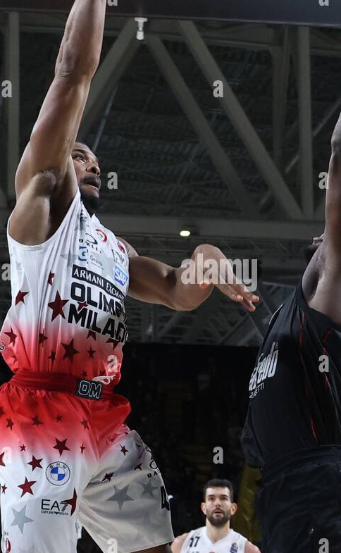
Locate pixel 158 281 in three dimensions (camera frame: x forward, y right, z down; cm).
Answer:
(506, -6, 2)

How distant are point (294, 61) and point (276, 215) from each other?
190 inches

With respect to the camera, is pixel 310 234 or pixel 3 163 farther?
pixel 3 163

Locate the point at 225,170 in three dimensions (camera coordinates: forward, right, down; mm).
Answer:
(13210, 652, -1260)

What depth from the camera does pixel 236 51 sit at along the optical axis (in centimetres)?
1705

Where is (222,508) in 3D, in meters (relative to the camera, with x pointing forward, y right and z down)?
(8.24, 0.39, 1.74)

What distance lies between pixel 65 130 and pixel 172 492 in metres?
13.9

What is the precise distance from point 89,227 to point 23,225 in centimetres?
33

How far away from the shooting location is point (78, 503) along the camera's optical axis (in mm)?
4306

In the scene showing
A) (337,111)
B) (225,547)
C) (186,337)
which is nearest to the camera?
(225,547)

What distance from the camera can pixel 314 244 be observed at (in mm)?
5106

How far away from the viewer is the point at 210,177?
66.5ft

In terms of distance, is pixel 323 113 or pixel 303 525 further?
pixel 323 113

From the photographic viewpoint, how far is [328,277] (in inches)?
174

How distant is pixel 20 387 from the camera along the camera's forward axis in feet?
14.9

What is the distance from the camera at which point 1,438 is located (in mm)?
4416

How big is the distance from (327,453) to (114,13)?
15.1 ft

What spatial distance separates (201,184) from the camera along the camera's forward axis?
66.9 feet

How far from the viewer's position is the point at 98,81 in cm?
1210

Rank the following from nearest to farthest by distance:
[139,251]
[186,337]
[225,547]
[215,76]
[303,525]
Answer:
[303,525], [225,547], [215,76], [139,251], [186,337]

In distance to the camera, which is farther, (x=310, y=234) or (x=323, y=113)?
(x=323, y=113)

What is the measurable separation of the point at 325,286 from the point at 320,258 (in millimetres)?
141

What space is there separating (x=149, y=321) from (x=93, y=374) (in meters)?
22.0
